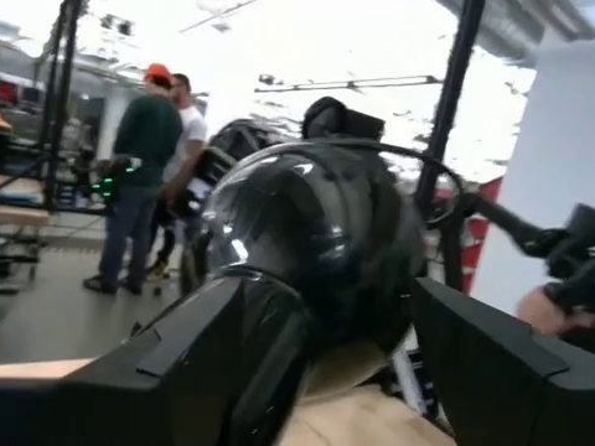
[request] At what distance from the camera does the surface at (326, 110) appear? Measure in feet. Tell me briefly.
[reply] The depth of the surface at (326, 110) is 1.1 ft.
[request] Compare the depth of the surface at (104, 249) and the surface at (584, 356). Which is farther? Use a full sentence.
[reply] Depth comparison of the surface at (104, 249) and the surface at (584, 356): the farther is the surface at (104, 249).
[request] I need to know: is the surface at (541, 145) nearer the camera than the surface at (82, 317) is? Yes or no?
[reply] no
[request] Find the real distance, not the image one, between the surface at (462, 21) and the surface at (82, 317). Measure in feet. Use a full sentence.
[reply] The surface at (462, 21) and the surface at (82, 317) sit about 7.8 ft from each other.
[request] What's the depth to the surface at (149, 273)? Measure in feet. Use a full sentence.
[reply] The estimated depth of the surface at (149, 273) from the camera is 10.3 ft.
[request] For the log: distance between the surface at (104, 249) and the surface at (584, 356)? Measure in feet. Use a full sentence.
[reply] Going straight from the surface at (104, 249) to the surface at (584, 356) covers 9.9 ft.
